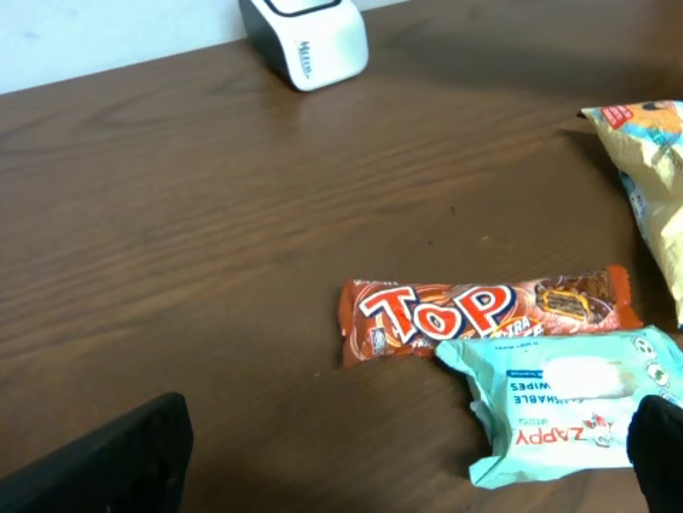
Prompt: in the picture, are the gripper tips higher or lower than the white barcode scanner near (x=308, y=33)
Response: Lower.

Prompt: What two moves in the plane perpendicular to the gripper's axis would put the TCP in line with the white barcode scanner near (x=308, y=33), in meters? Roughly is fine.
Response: Left: 0.09 meters, up: 0.07 meters.

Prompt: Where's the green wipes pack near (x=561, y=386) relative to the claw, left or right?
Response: Right.

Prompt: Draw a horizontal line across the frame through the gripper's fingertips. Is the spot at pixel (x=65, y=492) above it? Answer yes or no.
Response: No.

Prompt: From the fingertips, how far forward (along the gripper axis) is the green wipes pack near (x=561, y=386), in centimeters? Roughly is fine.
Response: 9 centimeters.

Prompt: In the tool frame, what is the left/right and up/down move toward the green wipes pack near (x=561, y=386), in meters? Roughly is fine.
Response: Right: 0.07 meters, down: 0.07 meters.

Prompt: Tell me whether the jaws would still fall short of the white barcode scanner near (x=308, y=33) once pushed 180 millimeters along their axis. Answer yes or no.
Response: Yes.

